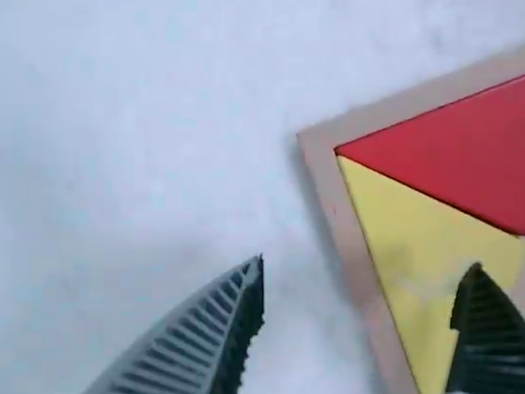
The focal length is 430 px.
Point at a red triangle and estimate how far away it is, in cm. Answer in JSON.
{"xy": [490, 153], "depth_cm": 13.7}
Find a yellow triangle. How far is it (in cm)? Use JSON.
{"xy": [423, 243], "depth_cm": 13.9}
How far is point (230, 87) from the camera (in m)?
0.158
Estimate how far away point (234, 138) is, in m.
0.157
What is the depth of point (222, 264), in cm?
15.6
